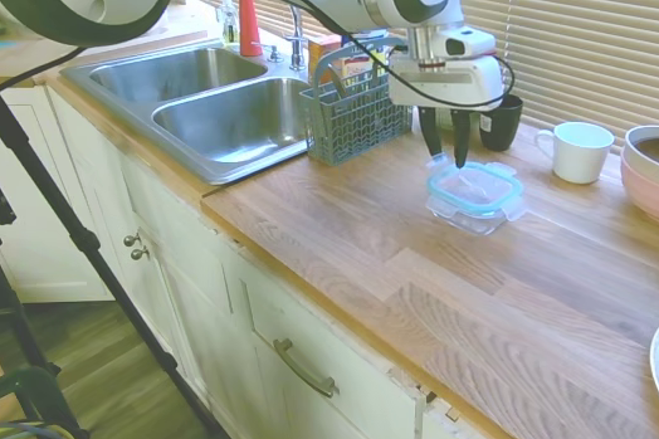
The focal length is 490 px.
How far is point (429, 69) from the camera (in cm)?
74.5
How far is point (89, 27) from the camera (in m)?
0.300
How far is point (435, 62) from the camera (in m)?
0.720
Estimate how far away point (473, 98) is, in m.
0.702
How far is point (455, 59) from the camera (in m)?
0.689
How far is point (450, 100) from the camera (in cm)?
73.2
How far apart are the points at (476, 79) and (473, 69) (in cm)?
1.5
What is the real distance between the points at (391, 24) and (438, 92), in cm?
14.5
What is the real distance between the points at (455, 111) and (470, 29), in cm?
12.1
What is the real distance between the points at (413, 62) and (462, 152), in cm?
16.1
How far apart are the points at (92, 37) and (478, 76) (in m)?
0.482
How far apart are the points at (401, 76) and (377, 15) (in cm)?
17.1
